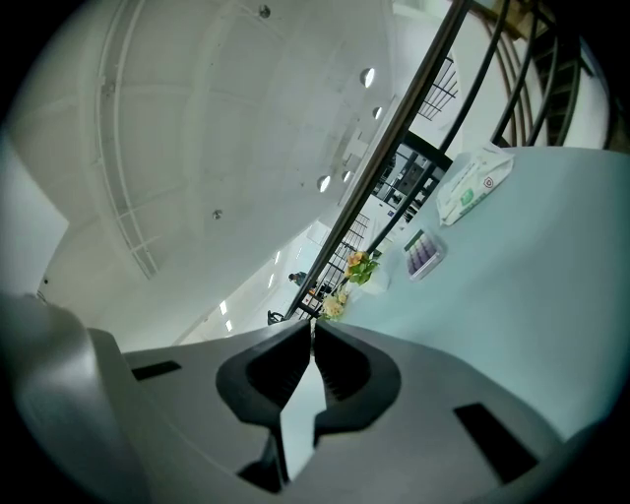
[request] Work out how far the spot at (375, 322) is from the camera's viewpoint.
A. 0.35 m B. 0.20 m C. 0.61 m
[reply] A. 0.35 m
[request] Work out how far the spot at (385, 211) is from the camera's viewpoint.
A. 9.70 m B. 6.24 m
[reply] B. 6.24 m
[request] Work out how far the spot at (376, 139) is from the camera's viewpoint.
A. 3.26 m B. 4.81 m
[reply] B. 4.81 m
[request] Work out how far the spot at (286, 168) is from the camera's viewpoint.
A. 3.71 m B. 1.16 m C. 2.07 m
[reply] A. 3.71 m
